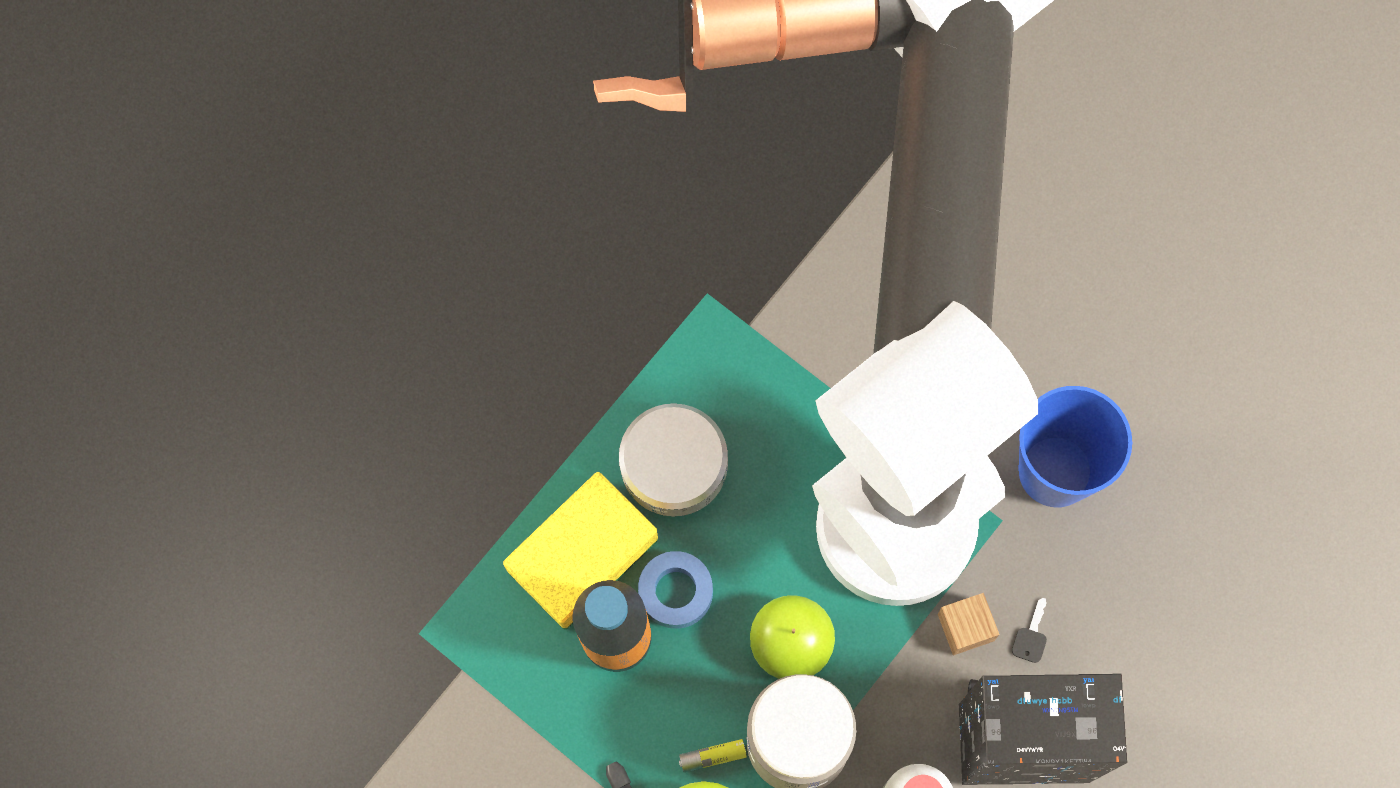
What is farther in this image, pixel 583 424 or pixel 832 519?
pixel 583 424

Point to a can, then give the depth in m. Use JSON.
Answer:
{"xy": [673, 459], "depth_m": 1.664}

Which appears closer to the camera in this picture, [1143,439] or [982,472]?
[982,472]

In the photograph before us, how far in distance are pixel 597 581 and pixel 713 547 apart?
0.334ft

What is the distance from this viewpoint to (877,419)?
4.254 ft

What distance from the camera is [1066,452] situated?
5.555 ft

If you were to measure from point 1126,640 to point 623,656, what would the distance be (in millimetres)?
394

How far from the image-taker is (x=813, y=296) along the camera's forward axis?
1.735 m

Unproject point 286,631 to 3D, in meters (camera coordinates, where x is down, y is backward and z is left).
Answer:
(0.279, -2.514, 0.486)

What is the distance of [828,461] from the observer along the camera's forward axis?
5.570 feet

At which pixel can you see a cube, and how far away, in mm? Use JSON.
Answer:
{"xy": [968, 624], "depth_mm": 1629}

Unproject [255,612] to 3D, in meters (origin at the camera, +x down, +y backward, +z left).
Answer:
(0.258, -2.520, 0.524)

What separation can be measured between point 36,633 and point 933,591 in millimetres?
1310

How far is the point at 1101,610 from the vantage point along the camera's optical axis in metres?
1.664

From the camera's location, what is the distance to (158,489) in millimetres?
2561

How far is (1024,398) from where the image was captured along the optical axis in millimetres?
1319

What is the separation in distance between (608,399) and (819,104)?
1.514 feet

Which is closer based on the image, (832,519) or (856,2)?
(856,2)

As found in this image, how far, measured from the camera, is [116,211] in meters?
2.654
